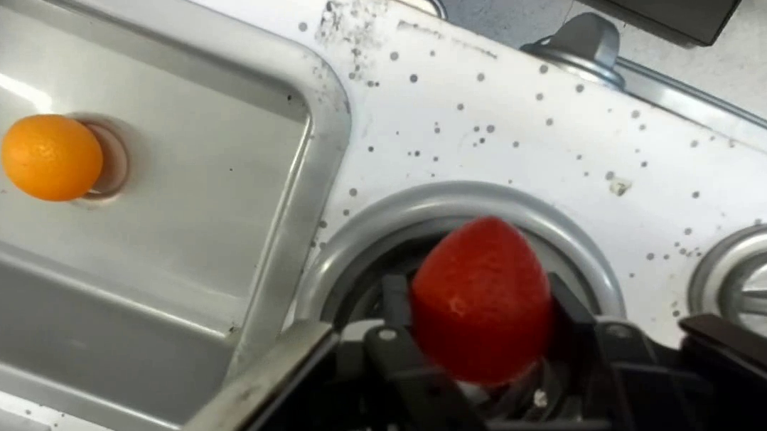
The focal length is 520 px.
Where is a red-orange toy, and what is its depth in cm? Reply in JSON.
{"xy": [481, 301], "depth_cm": 15.0}
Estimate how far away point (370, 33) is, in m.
0.194
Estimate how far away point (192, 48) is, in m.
0.204
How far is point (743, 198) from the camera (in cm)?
20.2
